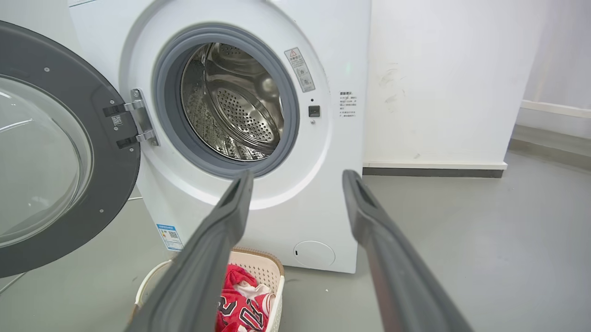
Query: i need the depth for the surface at (407, 202)
[meters] Return JSON.
Result: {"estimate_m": 0.921}
Query: Is the surface at (171, 161) at less than 1 meter from the camera? Return JSON.
Result: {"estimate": true}
Query: If you measured straight from the surface at (73, 98) to the surface at (240, 222) with a ruler, what would you get, in meters? Return JSON.
Result: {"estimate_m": 0.546}
Query: checking depth order, the surface at (473, 244) or the surface at (240, 222) nearer the camera? Return JSON.
Result: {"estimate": "surface at (240, 222)"}
Query: Estimate the camera's range to the surface at (201, 256). [meters] Return JSON.
Result: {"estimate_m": 0.069}
Query: I'm checking: the surface at (324, 234) further than 0.3 meters from the camera? Return JSON.
Result: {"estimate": true}
